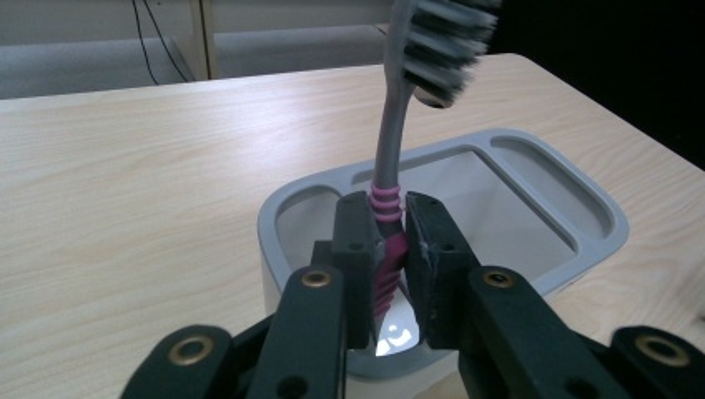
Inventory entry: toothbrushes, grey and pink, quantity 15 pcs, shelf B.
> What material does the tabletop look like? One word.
Wood
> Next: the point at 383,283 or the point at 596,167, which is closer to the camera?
the point at 383,283
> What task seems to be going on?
The gripper seems to be putting a toothbrush into a grey holder or taking it out.
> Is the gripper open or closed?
The gripper is closed around a toothbrush handle.
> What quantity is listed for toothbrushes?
15 pcs
